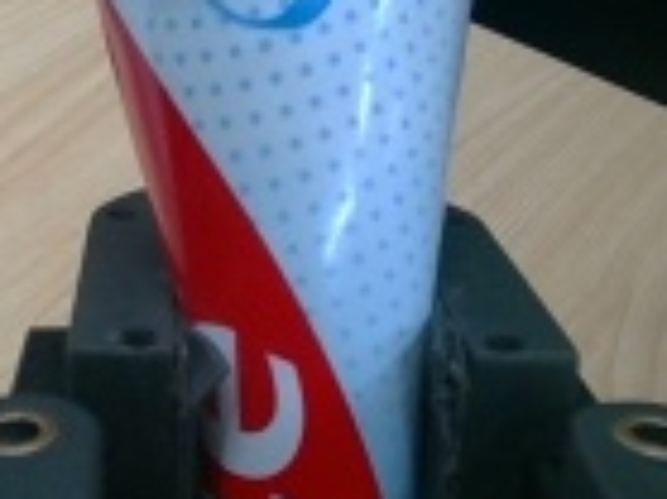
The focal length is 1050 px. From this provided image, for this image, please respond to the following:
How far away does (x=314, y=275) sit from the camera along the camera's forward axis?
8.4cm

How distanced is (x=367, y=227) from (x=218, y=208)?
0.47 inches

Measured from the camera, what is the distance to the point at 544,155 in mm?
443

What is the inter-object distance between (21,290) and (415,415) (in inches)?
10.49

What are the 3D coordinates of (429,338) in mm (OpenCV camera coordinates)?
(8, 8, 91)

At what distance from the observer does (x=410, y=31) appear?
0.083 meters

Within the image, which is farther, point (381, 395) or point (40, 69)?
point (40, 69)

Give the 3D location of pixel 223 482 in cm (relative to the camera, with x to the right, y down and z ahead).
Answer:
(-0.9, 2.0, 8.7)

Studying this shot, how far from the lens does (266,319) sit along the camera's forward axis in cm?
8.4

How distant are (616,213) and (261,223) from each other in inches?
14.13

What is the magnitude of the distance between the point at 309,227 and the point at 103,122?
339 millimetres

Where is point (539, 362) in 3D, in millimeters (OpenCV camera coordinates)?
(16, 9, 83)

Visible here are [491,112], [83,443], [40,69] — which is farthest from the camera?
[491,112]

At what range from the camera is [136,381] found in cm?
7.8

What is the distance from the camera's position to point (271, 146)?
81 millimetres

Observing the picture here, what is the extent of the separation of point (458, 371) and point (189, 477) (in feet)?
0.076

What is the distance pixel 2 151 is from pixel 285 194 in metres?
0.327

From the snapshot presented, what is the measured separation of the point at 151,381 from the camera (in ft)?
0.257

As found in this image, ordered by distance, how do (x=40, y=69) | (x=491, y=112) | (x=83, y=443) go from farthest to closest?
(x=491, y=112), (x=40, y=69), (x=83, y=443)

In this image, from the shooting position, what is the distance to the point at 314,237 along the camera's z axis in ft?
0.273

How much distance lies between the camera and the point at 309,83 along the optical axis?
0.081 m

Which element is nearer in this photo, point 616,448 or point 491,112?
point 616,448
